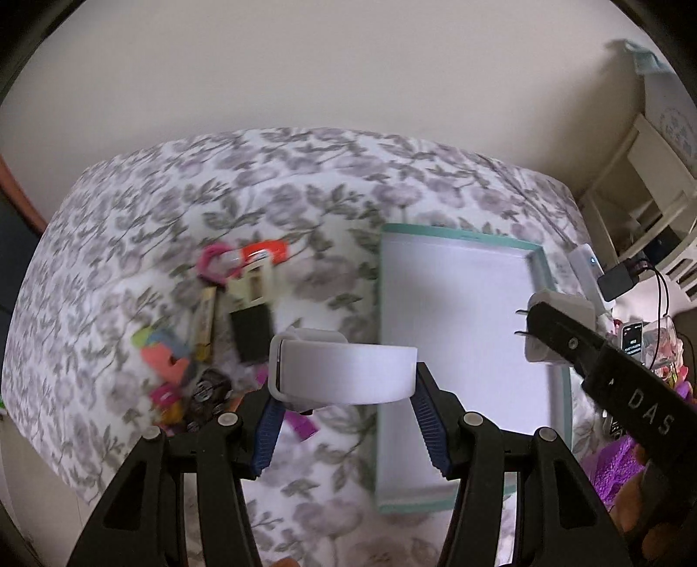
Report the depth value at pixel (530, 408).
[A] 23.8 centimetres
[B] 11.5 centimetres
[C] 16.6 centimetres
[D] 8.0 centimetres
A
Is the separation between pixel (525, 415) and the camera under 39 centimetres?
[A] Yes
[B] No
A
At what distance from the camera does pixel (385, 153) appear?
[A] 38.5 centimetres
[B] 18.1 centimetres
A
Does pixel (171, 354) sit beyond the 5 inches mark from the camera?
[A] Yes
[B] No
A
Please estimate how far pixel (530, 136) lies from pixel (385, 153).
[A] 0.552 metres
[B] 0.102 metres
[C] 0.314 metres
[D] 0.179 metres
C
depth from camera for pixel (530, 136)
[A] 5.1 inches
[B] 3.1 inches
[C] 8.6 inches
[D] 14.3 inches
D
